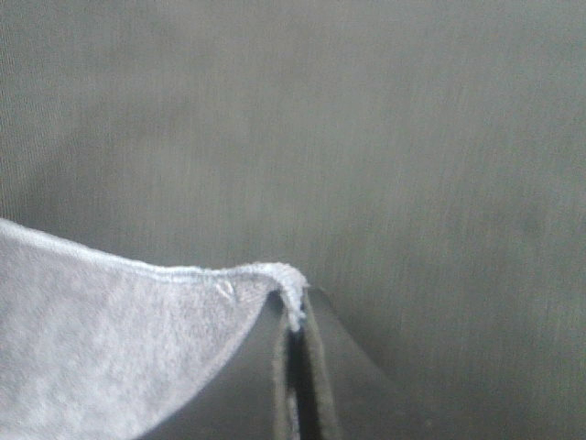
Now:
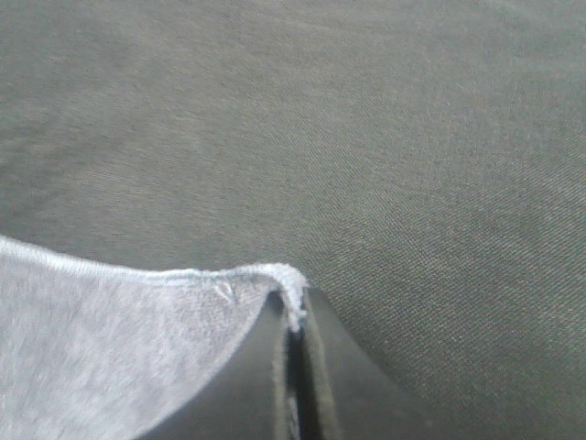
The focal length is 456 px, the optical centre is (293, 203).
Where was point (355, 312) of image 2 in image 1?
[376, 298]
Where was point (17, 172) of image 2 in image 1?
[86, 156]
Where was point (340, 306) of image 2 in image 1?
[363, 293]
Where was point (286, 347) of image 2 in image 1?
on the gripper
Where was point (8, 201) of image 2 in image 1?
[80, 182]
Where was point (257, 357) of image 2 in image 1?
on the gripper
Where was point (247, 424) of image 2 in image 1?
on the gripper
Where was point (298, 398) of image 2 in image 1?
on the gripper
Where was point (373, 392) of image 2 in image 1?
on the gripper
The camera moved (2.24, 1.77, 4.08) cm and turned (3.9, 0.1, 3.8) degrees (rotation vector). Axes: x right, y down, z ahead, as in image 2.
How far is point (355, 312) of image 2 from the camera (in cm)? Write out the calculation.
Same point in image 1: (376, 298)
Lens distortion: small
Without the rotation = (376, 298) rotated by (-3.9, -0.1, -3.8) degrees = (384, 325)
Shift in x = 384 - 355 = 29 px
Pixels from centre = 384 - 293 = 91 px
Depth = (focal length * move right - pixels from centre * move ahead) / shift = (456 * 2.24 - 91 * 4.08) / 29 = (1021.44 - 371.28) / 29 = 650.16 / 29 = 22.4 cm
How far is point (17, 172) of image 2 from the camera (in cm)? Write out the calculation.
Same point in image 1: (86, 156)
Lens distortion: small
Without the rotation = (86, 156) rotated by (-3.9, -0.1, -3.8) degrees = (84, 201)
Shift in x = 84 - 17 = 67 px
Pixels from centre = 84 - 293 = -209 px
Depth = (focal length * move right - pixels from centre * move ahead) / shift = (456 * 2.24 - (-209) * 4.08) / 67 = (1021.44 - (-852.72)) / 67 = 1874.16 / 67 = 28.0 cm
